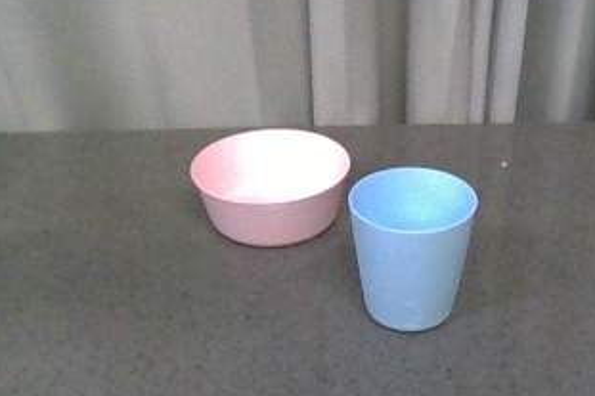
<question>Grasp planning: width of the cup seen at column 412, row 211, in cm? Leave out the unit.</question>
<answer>6.4</answer>
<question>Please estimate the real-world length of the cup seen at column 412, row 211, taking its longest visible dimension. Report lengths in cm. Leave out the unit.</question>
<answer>10.4</answer>
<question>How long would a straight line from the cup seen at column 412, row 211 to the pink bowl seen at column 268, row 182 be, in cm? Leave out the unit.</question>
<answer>17.3</answer>
